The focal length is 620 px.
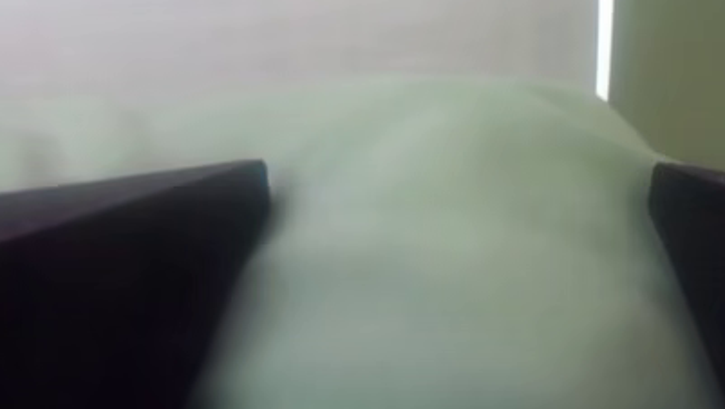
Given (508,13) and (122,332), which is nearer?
(122,332)

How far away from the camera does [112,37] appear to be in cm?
42.4

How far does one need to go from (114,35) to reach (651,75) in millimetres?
496

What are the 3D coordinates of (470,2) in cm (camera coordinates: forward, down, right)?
(51.0, -17.3, 9.3)

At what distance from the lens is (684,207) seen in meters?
0.088

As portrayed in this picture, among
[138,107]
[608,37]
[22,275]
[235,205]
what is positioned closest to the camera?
[22,275]

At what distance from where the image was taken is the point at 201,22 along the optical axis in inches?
17.41

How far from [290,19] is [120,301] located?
422mm

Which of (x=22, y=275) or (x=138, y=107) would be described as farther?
(x=138, y=107)

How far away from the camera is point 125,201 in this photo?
0.072 metres

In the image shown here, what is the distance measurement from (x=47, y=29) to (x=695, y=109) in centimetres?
57.1

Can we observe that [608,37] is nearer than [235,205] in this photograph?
No

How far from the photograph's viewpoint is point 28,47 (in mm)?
404

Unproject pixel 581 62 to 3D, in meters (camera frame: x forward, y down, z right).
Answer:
(0.585, -0.138, 0.219)

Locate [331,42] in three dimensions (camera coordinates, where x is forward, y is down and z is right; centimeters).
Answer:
(48.5, -12.8, -2.6)

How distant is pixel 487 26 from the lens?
0.527m

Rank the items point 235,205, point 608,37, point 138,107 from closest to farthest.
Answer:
1. point 235,205
2. point 138,107
3. point 608,37

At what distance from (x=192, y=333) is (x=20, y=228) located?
1.36 inches

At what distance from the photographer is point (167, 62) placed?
1.466 feet

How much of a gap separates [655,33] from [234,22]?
0.396 meters

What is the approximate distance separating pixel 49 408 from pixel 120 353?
0.043 feet

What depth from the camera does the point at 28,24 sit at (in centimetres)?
39.7

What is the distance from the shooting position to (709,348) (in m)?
0.085
